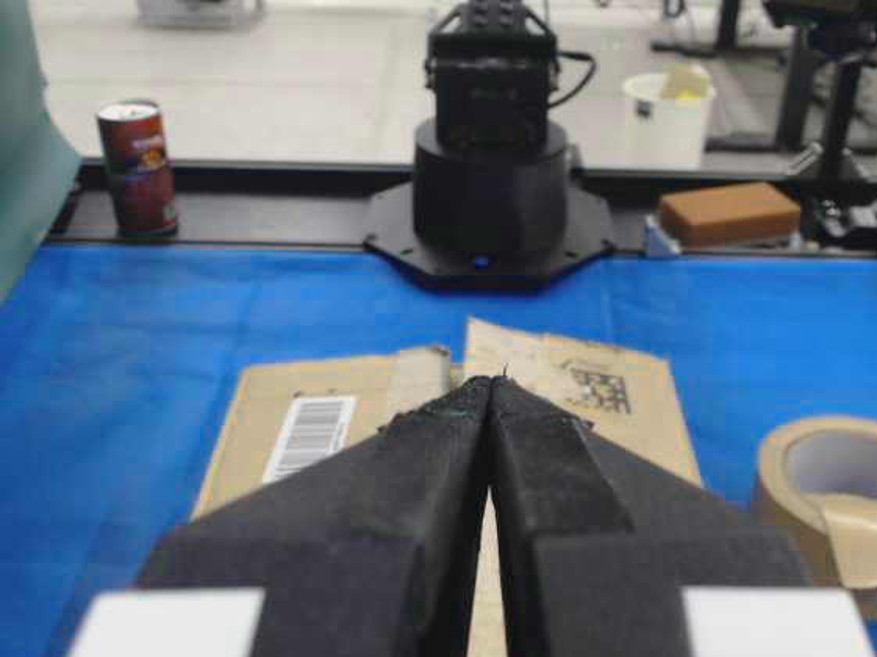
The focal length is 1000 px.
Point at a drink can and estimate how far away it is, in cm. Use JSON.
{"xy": [136, 166], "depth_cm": 82.4}
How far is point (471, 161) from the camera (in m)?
0.74
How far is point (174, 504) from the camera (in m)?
0.54
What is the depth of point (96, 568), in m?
0.50
